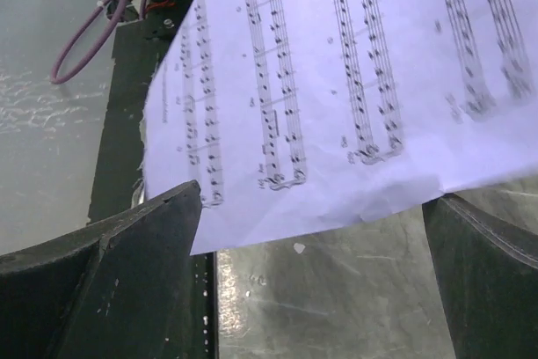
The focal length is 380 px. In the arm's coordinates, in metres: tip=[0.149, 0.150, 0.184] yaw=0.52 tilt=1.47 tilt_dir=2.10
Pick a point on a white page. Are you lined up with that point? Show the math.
White page: pixel (400, 125)
Spot straight below the gripper: (315, 216)
Offset right in the image ≈ 0.038 m
Offset up in the image ≈ 0.023 m
Image right, in the arm's axes = (cos(yaw), sin(yaw)) = (cos(0.52), sin(0.52)) = (0.868, 0.497)
Image up, in the arm's axes = (-sin(yaw), cos(yaw)) = (-0.497, 0.868)
Move = offset right · image right + offset up · image up = 0.038 · (0.868, 0.497) + 0.023 · (-0.497, 0.868) = (0.022, 0.039) m
New position = tip + move = (0.149, 0.150) + (0.022, 0.039) = (0.171, 0.189) m
Distance to move = √(0.022² + 0.039²) = 0.045 m
Lined up (within 0.02 m)? 0.045 ≥ 0.02, so no
